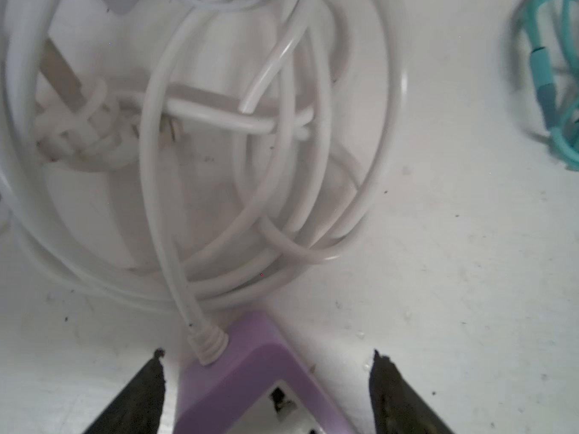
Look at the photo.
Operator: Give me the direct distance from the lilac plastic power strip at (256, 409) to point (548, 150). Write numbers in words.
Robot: Twenty-one centimetres.
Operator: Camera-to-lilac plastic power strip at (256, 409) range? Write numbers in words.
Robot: Eleven centimetres.
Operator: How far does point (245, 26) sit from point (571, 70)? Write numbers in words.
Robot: Twenty centimetres.
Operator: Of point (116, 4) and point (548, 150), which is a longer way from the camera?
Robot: Point (548, 150).
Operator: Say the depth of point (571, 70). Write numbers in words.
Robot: Nineteen centimetres.
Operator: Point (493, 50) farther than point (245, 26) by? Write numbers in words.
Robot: Four centimetres.
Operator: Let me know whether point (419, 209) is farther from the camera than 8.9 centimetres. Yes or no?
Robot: Yes.
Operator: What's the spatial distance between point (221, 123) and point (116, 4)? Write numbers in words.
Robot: Seven centimetres.
